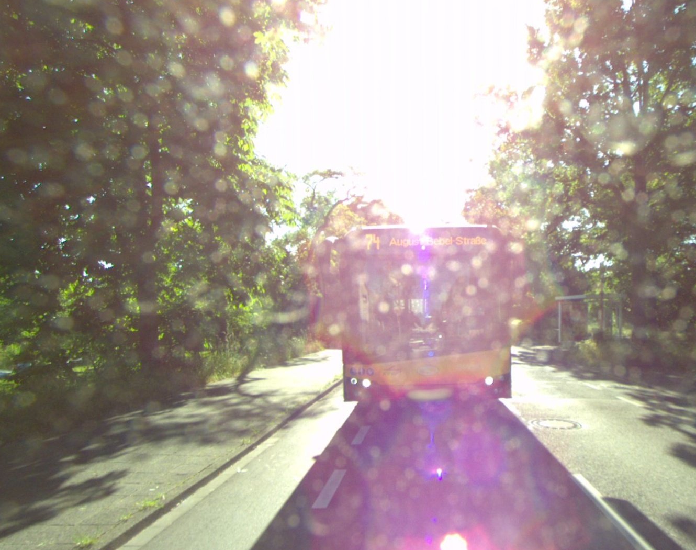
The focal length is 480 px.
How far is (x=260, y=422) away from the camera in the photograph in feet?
25.3

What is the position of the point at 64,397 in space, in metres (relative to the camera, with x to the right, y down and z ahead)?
(-4.17, 1.89, 7.90)

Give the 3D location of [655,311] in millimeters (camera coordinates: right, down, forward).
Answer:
(20950, 2338, 29143)

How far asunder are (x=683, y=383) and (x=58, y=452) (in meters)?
12.1

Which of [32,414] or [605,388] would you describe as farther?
[605,388]

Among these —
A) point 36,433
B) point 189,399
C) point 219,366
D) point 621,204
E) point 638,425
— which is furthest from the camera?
point 621,204

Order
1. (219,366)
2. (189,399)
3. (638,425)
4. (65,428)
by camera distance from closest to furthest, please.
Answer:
1. (638,425)
2. (65,428)
3. (189,399)
4. (219,366)

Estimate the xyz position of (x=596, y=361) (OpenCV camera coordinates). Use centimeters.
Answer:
(762, 258, 1328)

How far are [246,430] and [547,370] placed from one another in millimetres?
9853

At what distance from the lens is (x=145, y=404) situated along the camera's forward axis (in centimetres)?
890

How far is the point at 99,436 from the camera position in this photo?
704 centimetres

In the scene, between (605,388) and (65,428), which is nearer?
(65,428)

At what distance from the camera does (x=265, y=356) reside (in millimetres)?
15513

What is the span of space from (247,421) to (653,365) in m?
11.2

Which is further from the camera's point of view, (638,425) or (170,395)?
(170,395)

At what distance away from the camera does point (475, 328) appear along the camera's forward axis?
25.1ft

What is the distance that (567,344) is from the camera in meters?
20.4

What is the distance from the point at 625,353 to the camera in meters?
13.1

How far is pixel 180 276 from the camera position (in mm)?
14943

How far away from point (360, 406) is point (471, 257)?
2.73 meters

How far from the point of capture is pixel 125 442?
6657 mm

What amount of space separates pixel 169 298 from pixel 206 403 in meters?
6.19

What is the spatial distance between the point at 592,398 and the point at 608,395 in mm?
710
